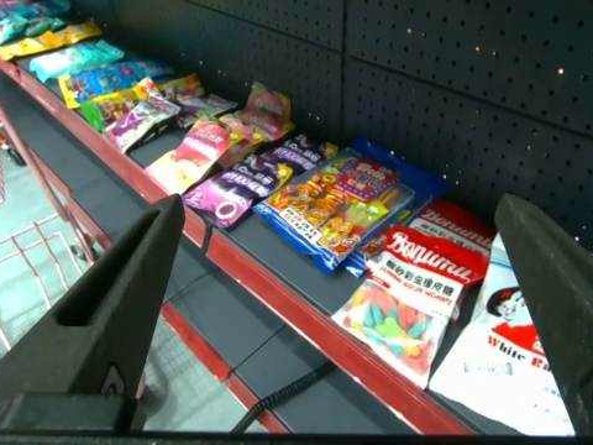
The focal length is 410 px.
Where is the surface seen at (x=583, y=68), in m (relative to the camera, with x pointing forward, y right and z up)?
(0.423, 0.304, 0.163)

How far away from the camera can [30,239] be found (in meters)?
1.378

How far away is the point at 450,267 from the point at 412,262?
0.142 feet

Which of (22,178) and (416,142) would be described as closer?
(416,142)

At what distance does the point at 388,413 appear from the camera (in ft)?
2.600

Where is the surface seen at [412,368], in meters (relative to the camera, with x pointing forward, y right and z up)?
(0.428, 0.122, -0.154)

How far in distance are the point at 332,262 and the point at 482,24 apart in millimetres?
332

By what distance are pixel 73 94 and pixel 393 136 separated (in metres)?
0.694

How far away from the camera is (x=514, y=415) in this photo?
38.7cm

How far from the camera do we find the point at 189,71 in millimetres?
1007

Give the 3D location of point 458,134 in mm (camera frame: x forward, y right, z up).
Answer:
(567, 228, 124)

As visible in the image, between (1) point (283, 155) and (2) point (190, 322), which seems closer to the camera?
(1) point (283, 155)

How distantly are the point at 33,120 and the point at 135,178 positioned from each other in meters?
1.148

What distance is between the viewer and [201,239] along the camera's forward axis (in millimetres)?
626

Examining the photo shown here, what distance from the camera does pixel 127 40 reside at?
3.846 feet

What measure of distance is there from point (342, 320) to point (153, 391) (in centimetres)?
69.1

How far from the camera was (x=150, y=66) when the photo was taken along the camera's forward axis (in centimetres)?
101.9

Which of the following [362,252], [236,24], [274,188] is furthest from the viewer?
[236,24]

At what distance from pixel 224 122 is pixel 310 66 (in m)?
0.194

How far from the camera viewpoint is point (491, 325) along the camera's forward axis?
428 mm

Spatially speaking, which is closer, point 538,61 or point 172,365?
point 538,61

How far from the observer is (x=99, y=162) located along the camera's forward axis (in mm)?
1389

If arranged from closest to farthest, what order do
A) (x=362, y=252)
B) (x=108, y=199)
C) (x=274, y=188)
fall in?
(x=362, y=252)
(x=274, y=188)
(x=108, y=199)
